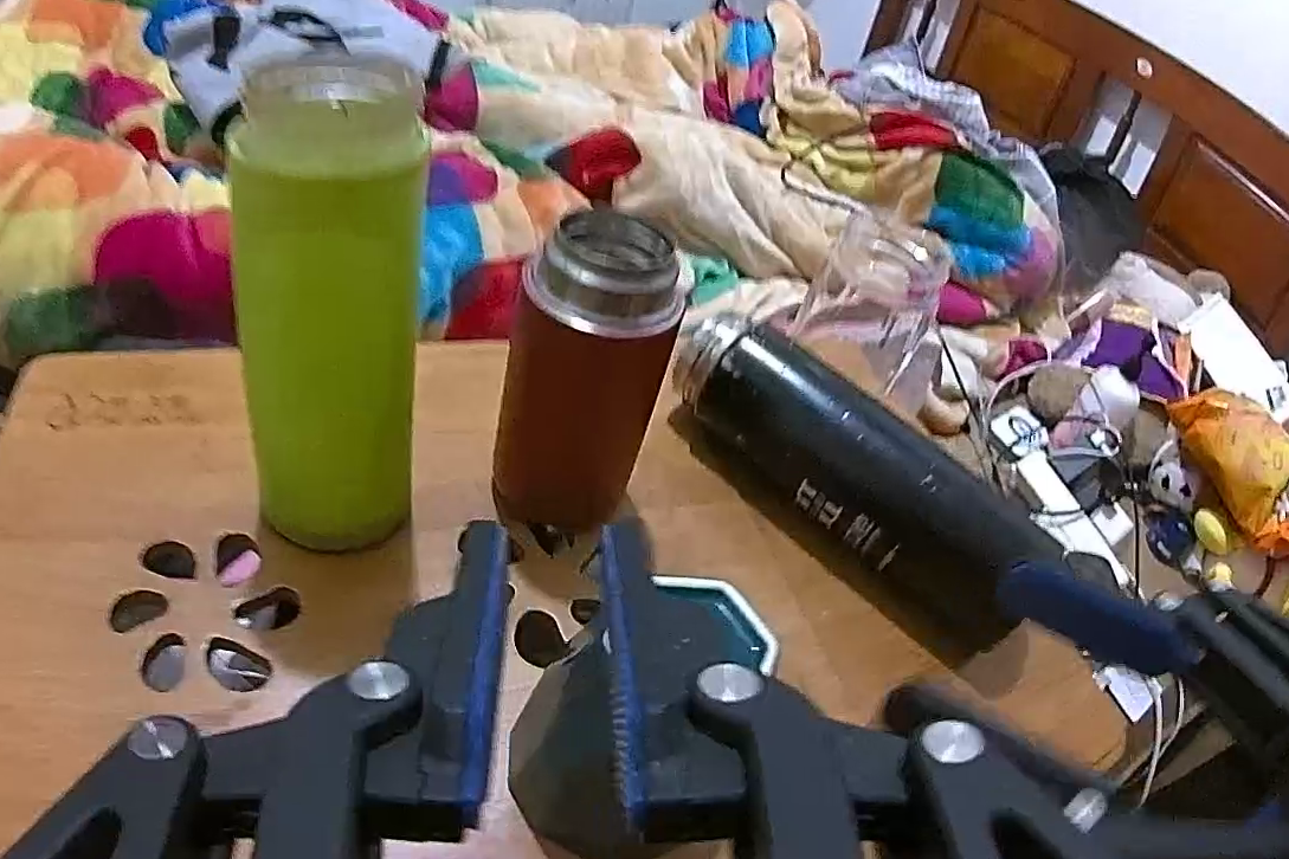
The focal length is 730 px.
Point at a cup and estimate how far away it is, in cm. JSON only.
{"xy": [571, 763], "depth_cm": 18.0}
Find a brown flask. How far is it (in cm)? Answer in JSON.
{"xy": [593, 378], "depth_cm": 25.7}
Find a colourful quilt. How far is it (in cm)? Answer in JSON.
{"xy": [90, 165], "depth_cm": 48.2}
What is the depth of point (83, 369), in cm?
32.7
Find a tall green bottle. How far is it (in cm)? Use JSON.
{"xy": [327, 330], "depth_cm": 21.5}
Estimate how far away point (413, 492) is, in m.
0.31
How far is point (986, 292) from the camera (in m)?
0.80
